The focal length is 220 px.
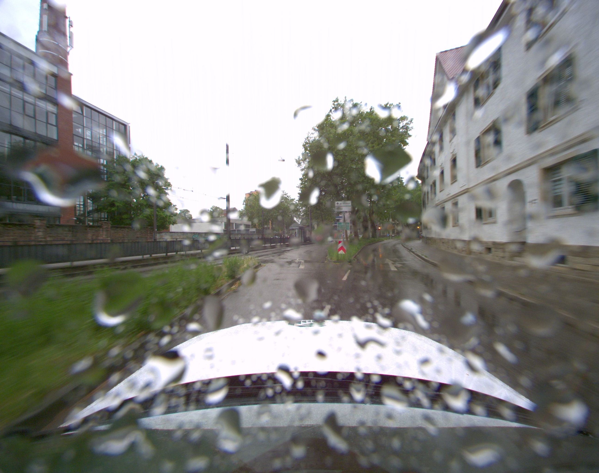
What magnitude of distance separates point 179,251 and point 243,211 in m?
63.0

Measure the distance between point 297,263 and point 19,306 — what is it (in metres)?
11.0

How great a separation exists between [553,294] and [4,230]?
80.3 ft

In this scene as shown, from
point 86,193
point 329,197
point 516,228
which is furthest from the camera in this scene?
point 86,193

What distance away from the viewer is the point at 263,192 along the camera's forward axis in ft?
223

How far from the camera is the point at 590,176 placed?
19.1 ft

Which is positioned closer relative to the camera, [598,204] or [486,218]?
[598,204]

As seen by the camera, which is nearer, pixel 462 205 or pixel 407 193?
pixel 462 205

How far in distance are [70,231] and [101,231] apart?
189cm

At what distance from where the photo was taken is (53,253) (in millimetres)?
8251

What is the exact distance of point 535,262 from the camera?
7.93 m

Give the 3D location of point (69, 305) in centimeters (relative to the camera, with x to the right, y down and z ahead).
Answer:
(-396, 117, 379)

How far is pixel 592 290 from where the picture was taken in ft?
16.0

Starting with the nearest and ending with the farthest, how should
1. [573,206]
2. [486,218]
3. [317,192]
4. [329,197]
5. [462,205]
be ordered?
[573,206] < [486,218] < [462,205] < [329,197] < [317,192]

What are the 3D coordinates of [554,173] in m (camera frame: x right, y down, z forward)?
(8.32, -2.01, 7.43)

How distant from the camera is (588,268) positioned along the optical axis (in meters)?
6.00

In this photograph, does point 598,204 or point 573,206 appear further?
point 573,206

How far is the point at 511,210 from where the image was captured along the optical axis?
31.2 ft

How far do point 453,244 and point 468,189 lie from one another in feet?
14.8

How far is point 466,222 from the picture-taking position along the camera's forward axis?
13.6m

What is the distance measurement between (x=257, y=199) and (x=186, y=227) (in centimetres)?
2807

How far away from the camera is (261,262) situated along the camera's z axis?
1147 centimetres

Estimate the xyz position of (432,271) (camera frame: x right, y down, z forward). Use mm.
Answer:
(5265, 1450, 9200)
